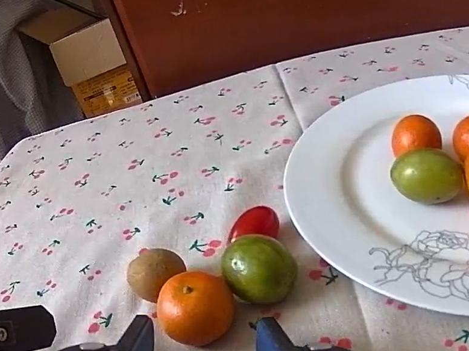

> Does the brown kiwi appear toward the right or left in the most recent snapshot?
left
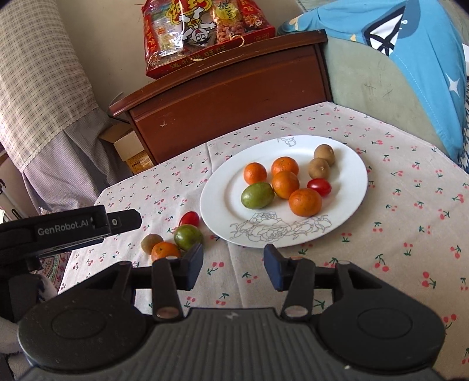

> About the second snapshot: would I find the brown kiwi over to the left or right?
right
